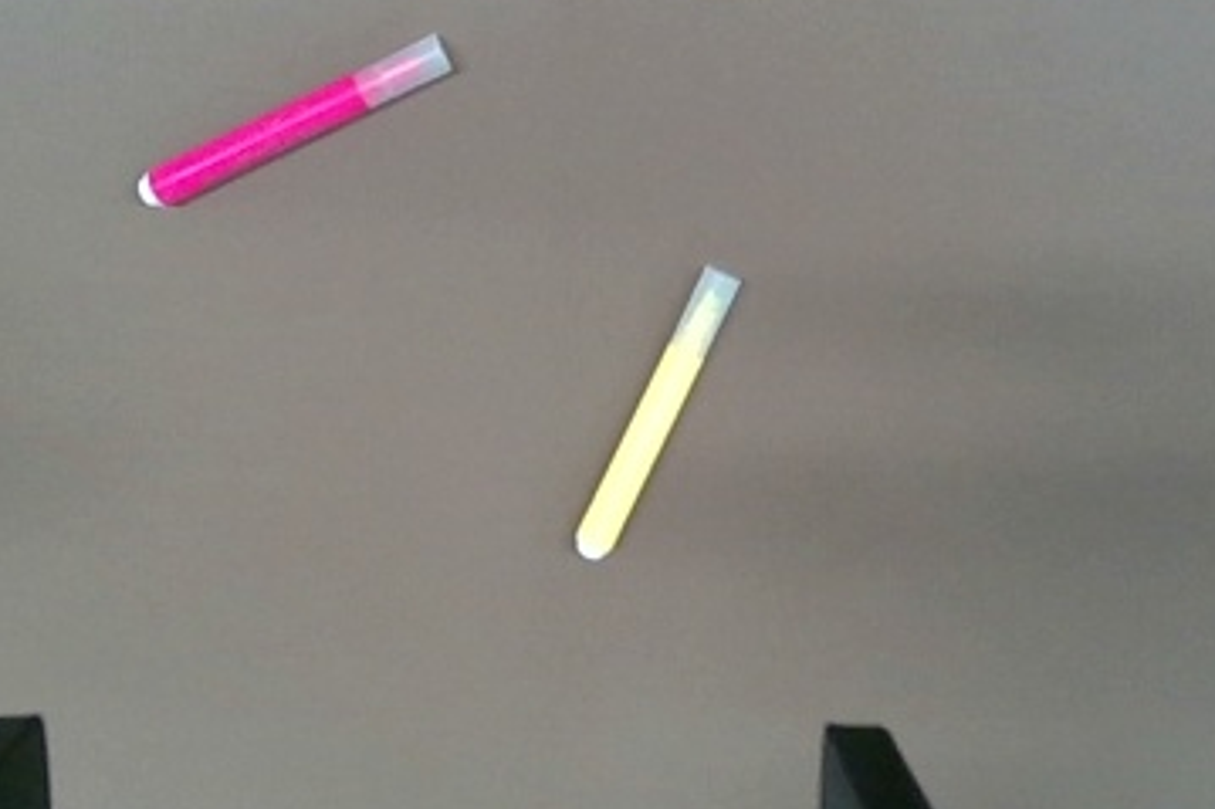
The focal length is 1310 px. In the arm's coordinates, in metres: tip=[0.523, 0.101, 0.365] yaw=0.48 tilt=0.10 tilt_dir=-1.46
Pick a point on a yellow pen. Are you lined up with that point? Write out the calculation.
Yellow pen: pixel (688, 343)
Spot straight below the gripper: (533, 236)
Error right in the image ≈ 0.062 m
Error up in the image ≈ -0.044 m
Image right, in the arm's axes = (cos(yaw), sin(yaw)) = (cos(0.48), sin(0.48)) = (0.887, 0.462)
Image up, in the arm's axes = (-sin(yaw), cos(yaw)) = (-0.462, 0.887)
Move = error right × image right + error up × image up = 0.062 × (0.887, 0.462) + (-0.044) × (-0.462, 0.887) = (0.075, -0.010) m
Goal = tip + move = (0.523, 0.101) + (0.075, -0.010) = (0.598, 0.091) m
Distance to move = √(0.075² + (-0.010)²) = 0.076 m
Lined up (within 0.02 m)? 0.076 ≥ 0.02, so no
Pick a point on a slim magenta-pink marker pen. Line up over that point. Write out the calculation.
Slim magenta-pink marker pen: pixel (350, 96)
Spot straight below the gripper: (533, 236)
Error right in the image ≈ -0.071 m
Error up in the image ≈ 0.057 m
Image right, in the arm's axes = (cos(yaw), sin(yaw)) = (cos(0.48), sin(0.48)) = (0.887, 0.462)
Image up, in the arm's axes = (-sin(yaw), cos(yaw)) = (-0.462, 0.887)
Move = error right × image right + error up × image up = -0.071 × (0.887, 0.462) + 0.057 × (-0.462, 0.887) = (-0.089, 0.018) m
Goal = tip + move = (0.523, 0.101) + (-0.089, 0.018) = (0.434, 0.119) m
Distance to move = √((-0.089)² + 0.018²) = 0.091 m
Lined up before the move (within 0.02 m)? 0.091 ≥ 0.02, so no
